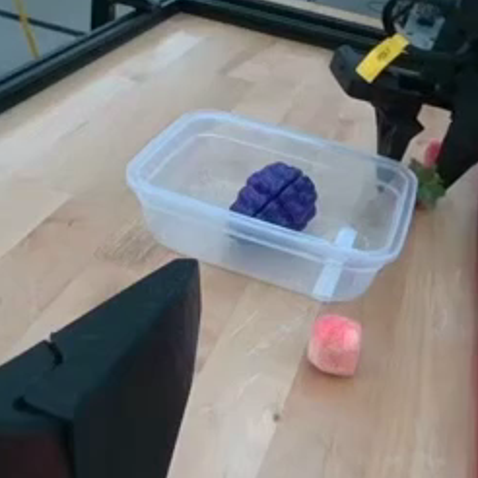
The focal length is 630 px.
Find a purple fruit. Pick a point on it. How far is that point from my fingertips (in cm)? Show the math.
Where the fingertips would meet: at (354, 293), depth ≈ 11.0 cm
Purple fruit: at (276, 193), depth ≈ 40.0 cm
Forward = object depth − fingertip depth = 40.0 − 11.0 = 29.0 cm
Right of the fingertips ≈ -2.3 cm
Down from the fingertips ≈ -1.3 cm
Total distance = √(forward² + right² + down²) = √(29.0² + (-2.3)² + (-1.3)²) = 29.1 cm
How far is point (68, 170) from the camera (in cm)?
45.8
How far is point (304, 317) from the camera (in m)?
0.367
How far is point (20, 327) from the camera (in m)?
0.327
